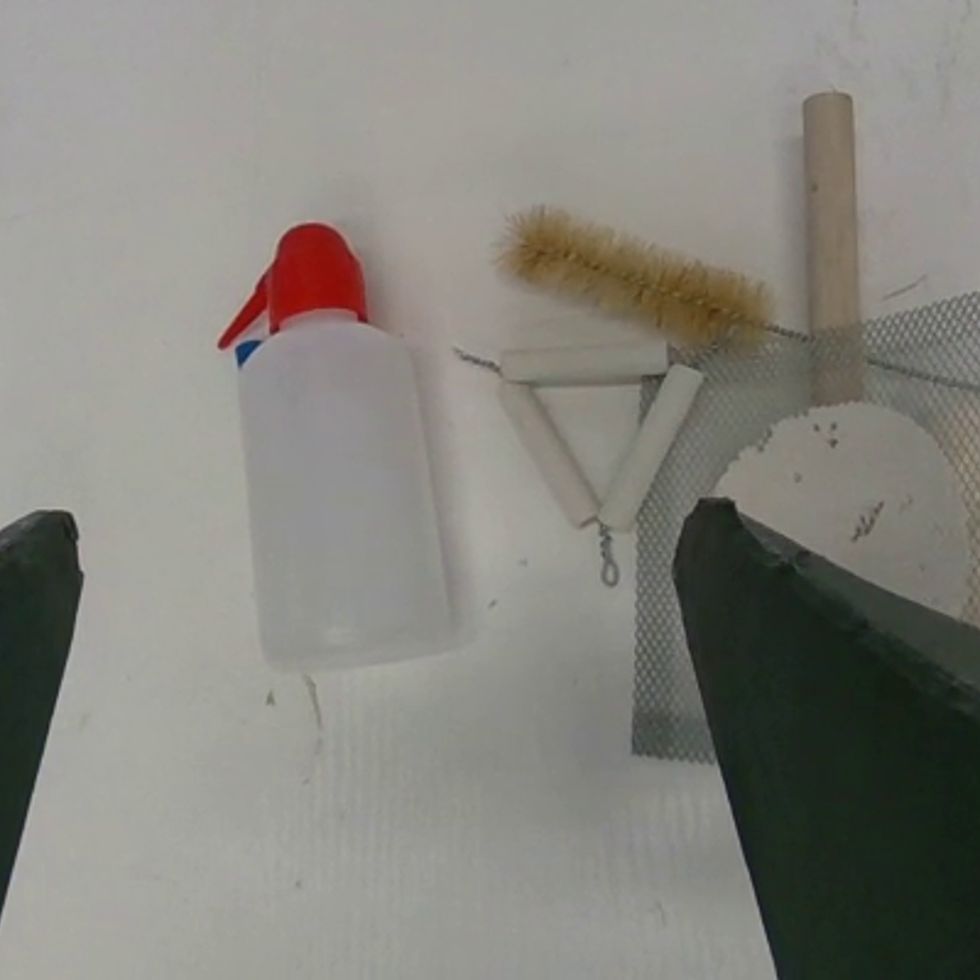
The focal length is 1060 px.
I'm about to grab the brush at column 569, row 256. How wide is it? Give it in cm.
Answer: Roughly 2.5 cm.
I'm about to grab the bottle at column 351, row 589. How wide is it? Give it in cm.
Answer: Roughly 5.9 cm.
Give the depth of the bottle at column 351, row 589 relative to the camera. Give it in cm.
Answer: About 31.3 cm from the camera.
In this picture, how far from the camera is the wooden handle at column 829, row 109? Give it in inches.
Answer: About 12.4 in.
